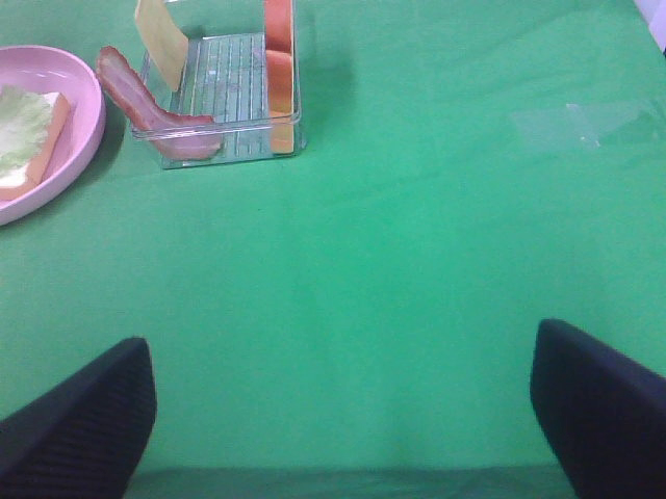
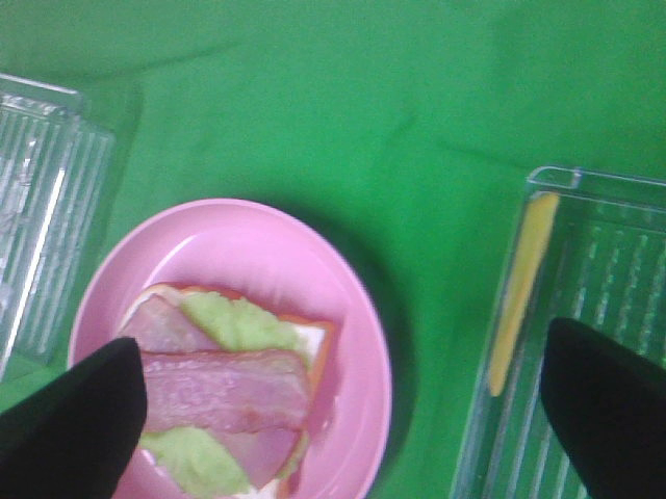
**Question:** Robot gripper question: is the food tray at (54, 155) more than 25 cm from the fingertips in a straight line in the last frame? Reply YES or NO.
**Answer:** YES.

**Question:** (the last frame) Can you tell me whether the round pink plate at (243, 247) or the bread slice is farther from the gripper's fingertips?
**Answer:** The round pink plate.

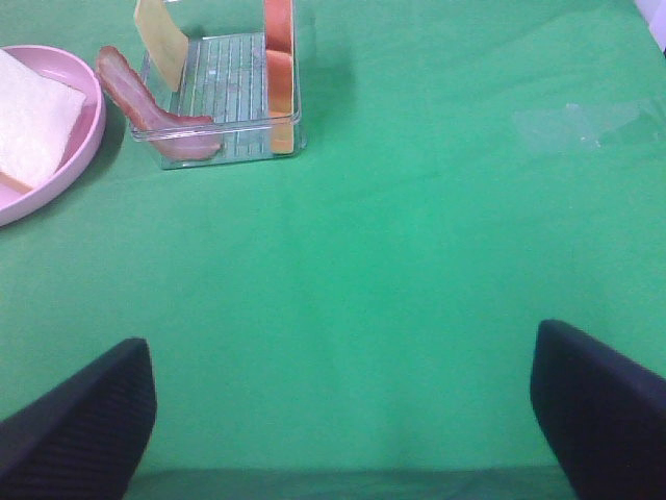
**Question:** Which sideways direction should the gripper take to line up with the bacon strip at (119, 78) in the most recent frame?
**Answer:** Left.

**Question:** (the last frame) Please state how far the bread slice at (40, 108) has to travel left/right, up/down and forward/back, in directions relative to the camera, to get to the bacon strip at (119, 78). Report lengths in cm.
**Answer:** Right 9 cm, up 1 cm, back 6 cm.

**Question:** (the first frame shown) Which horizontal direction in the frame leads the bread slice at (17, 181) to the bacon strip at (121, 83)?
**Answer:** Right.

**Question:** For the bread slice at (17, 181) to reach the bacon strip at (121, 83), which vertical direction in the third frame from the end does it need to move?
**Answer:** Up.

